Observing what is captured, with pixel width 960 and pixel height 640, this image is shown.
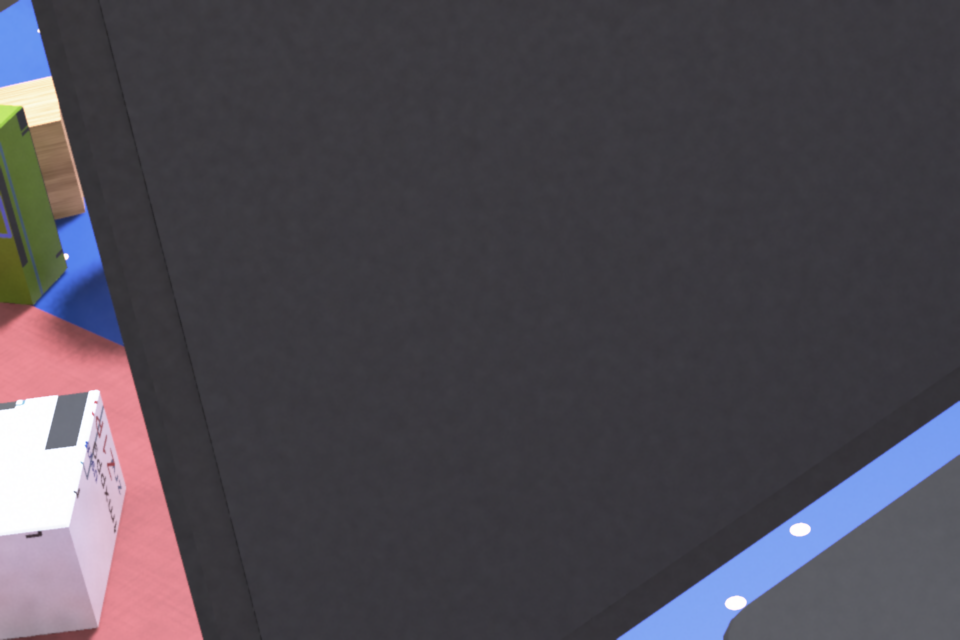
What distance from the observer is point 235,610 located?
0.547 meters

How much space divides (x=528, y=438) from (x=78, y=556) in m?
0.300

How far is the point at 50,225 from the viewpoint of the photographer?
1056mm

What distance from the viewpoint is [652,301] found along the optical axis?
60.0cm

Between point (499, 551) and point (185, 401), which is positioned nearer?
point (185, 401)

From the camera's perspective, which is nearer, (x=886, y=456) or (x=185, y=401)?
(x=185, y=401)

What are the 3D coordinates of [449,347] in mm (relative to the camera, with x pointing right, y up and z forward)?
(-7, -6, 563)

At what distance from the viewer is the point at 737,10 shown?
588 mm

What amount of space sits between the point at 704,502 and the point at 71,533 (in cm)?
27.9

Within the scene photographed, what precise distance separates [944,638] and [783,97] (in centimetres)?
23.4

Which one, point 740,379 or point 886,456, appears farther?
point 886,456

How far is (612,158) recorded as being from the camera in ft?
1.893

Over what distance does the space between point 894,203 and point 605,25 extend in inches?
4.65

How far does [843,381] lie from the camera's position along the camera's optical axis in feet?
2.154

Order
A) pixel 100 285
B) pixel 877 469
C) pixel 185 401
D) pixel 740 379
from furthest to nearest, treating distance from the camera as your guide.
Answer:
pixel 100 285, pixel 877 469, pixel 740 379, pixel 185 401

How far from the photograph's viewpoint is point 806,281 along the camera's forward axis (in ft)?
2.082

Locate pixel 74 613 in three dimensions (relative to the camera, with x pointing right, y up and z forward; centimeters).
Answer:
(-13.2, -9.5, 85.9)

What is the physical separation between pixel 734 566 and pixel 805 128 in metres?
0.255

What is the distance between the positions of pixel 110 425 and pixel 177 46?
49.0 cm

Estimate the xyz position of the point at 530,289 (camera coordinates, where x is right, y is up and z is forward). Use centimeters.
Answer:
(1.1, 0.7, 57.3)

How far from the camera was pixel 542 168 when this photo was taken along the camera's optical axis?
0.564m

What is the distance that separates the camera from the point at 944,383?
68.6 cm

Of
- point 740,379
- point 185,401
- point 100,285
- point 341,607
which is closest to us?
point 185,401
